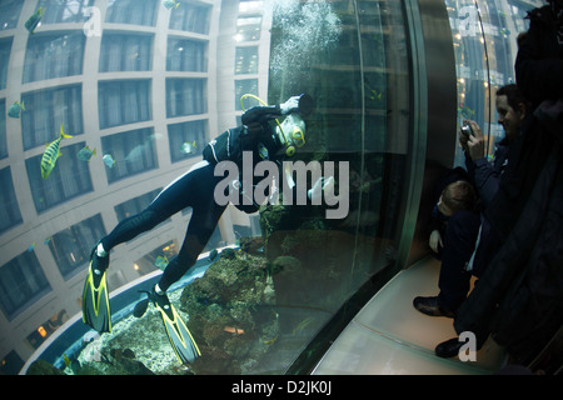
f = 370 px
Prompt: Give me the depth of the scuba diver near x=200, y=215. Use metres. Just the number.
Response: 2.12

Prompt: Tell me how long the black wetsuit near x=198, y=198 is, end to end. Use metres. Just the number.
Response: 1.27

